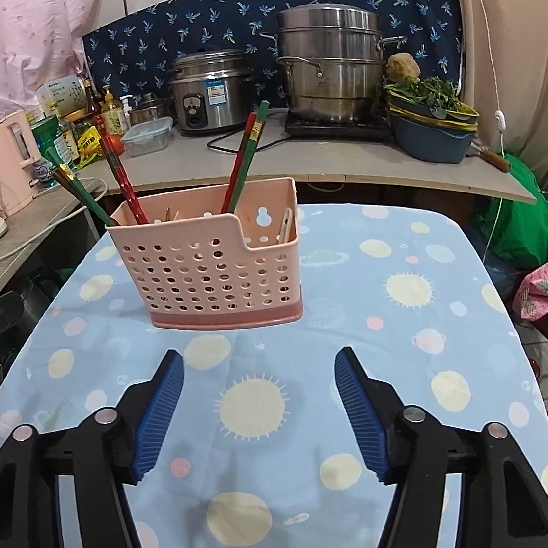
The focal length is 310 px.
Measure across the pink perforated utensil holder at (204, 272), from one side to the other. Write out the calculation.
Actual size ~ 16.0 cm
Opposite edges: (198, 187), (214, 329)
Size in the image = sqrt((214 - 198)**2 + (329 - 187)**2) = 143 px
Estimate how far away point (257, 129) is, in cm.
24.9
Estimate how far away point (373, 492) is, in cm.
19.3
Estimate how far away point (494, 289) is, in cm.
33.6
